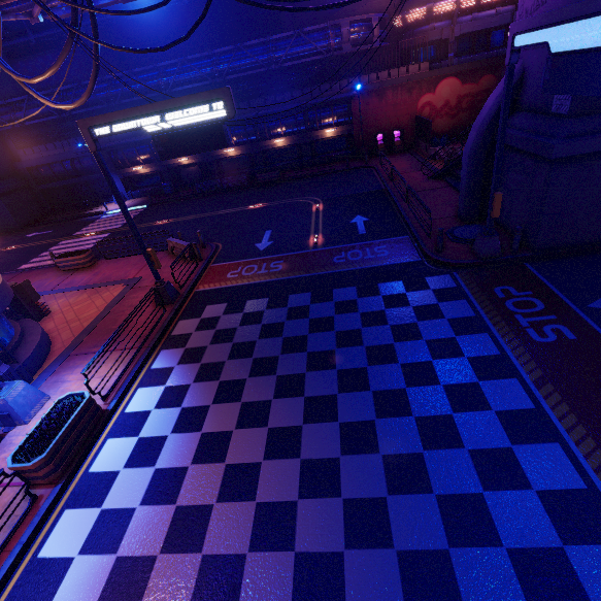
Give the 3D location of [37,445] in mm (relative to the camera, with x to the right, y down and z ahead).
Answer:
(-6430, 3566, 8133)

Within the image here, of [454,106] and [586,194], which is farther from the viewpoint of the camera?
[454,106]

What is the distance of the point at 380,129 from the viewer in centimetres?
3146

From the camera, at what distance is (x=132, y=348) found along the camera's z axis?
1230 cm

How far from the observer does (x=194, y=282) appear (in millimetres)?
16175

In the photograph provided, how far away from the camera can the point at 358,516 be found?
6313 millimetres

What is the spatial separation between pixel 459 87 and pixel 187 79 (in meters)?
23.9

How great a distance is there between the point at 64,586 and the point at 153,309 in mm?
9856

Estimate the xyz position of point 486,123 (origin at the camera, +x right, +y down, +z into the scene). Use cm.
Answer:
(772, -736, 1370)

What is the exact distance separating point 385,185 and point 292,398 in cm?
1947

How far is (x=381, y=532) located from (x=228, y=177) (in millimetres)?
31864

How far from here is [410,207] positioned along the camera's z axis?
19.0m

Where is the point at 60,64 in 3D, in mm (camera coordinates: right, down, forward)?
(-8413, -8269, 11873)

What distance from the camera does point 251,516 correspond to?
6706mm

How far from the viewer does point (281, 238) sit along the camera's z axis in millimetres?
19261

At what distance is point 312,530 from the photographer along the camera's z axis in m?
6.27

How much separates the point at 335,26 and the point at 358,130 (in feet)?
26.9

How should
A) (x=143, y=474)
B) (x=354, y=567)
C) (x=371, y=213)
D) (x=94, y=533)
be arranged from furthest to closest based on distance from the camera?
(x=371, y=213)
(x=143, y=474)
(x=94, y=533)
(x=354, y=567)

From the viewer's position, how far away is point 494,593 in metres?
5.04

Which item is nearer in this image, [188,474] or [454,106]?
[188,474]

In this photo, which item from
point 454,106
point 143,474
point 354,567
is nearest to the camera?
point 354,567

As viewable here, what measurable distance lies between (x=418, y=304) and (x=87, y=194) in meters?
39.9

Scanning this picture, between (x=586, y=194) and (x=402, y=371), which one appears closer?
(x=402, y=371)
